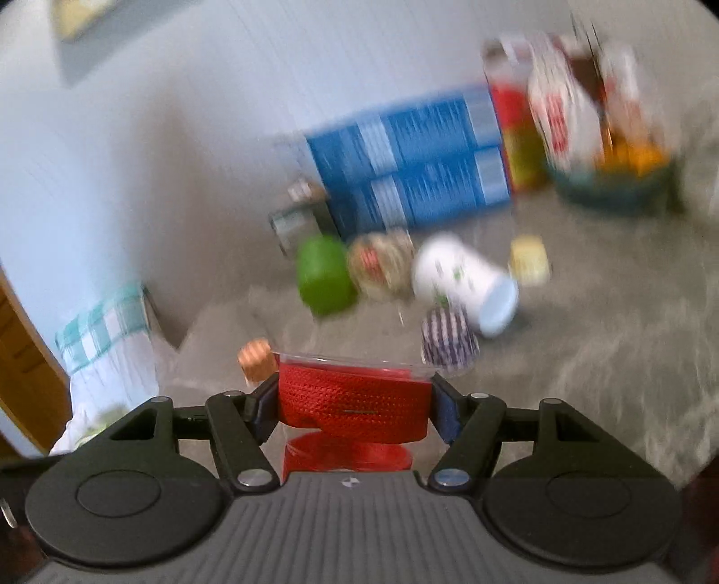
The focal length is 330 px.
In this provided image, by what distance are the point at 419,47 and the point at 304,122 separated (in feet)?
1.09

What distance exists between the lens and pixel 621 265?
10.89 inches

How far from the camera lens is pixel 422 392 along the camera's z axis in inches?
4.60

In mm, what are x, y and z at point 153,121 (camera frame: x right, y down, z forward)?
(-498, -437, 616)

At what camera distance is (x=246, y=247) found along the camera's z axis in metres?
0.79

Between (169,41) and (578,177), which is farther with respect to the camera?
(169,41)

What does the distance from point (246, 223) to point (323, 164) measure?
14.06 inches

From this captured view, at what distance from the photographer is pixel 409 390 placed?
116 mm

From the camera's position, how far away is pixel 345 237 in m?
0.55

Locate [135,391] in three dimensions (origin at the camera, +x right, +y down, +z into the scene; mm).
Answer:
(-609, 249, 747)

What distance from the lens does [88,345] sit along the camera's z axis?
29.01 inches

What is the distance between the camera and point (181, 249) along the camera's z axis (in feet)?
2.53

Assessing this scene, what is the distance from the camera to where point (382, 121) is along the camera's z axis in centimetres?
45.5

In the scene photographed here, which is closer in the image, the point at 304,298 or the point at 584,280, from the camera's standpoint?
the point at 584,280

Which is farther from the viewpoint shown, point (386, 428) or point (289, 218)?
point (289, 218)

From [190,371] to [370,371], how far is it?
0.36 meters

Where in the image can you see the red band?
(353,398)

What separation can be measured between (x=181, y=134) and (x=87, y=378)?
0.76 m
